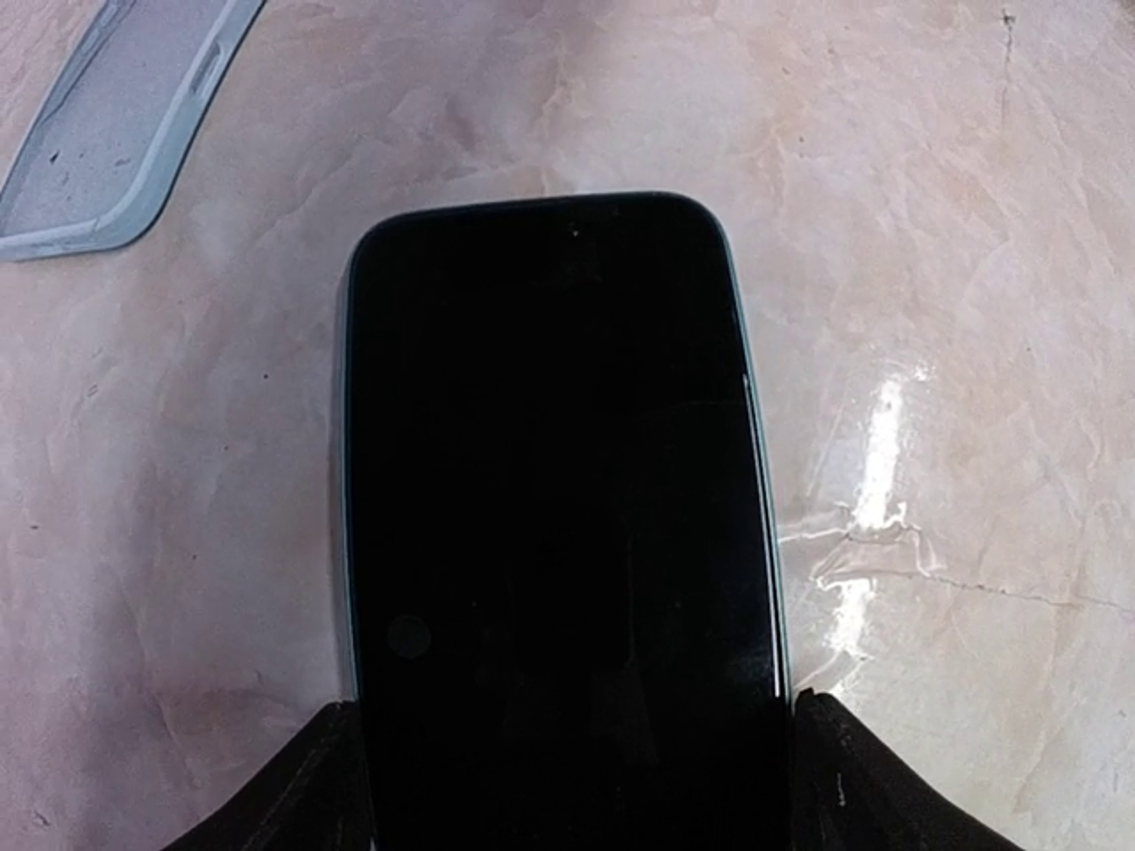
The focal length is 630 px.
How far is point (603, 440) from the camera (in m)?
0.102
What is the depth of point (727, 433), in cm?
10.3
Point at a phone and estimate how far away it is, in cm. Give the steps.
Pixel: (570, 637)
Edge pixels: (345, 547), (770, 517)
Size in pixels = sqrt((770 - 345)**2 + (547 - 517)**2) = 426 px
Physical size ~ 7.0 cm
Distance from the camera = focal length * physical size / size in pixels = 630 * 7.0 / 426 = 10.4 cm
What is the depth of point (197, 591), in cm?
10.6
